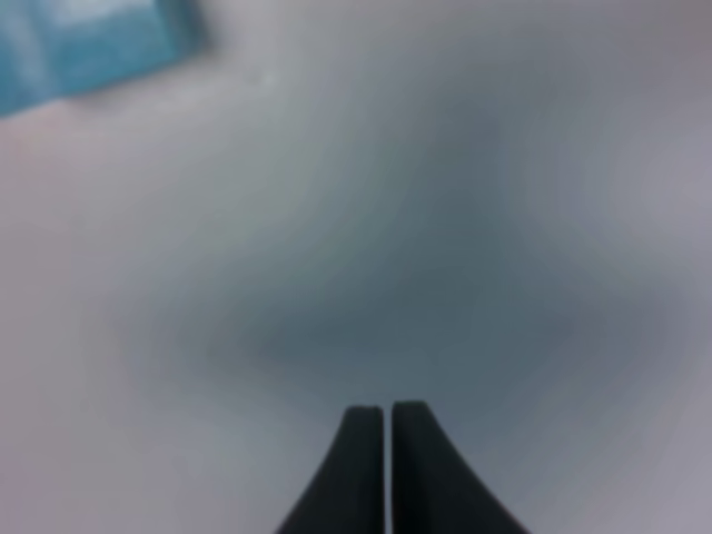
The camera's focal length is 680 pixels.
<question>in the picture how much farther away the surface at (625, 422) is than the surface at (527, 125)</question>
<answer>4.1 cm.</answer>
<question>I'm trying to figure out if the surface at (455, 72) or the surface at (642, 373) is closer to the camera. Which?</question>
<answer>The surface at (455, 72).</answer>
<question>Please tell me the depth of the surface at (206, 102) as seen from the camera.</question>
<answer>17.3 cm.</answer>
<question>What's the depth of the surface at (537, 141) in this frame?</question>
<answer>18.9 cm.</answer>
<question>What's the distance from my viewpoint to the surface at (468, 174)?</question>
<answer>19.0 cm.</answer>
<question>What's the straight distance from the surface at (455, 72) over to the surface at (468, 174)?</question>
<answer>2.8 cm.</answer>
